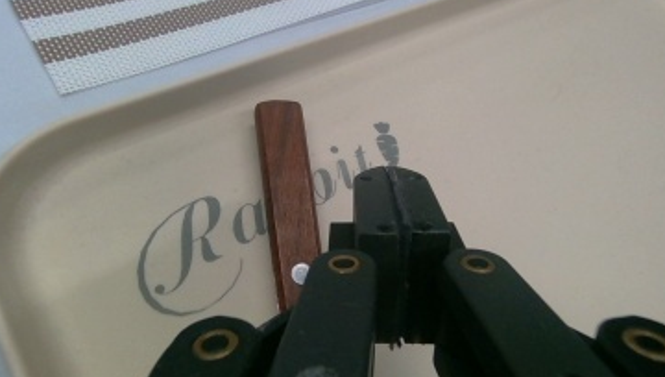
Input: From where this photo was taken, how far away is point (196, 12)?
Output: ~170 mm
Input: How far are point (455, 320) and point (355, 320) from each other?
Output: ~21 mm
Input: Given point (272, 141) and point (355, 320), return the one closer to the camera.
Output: point (355, 320)
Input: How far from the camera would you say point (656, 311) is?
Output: ~147 mm
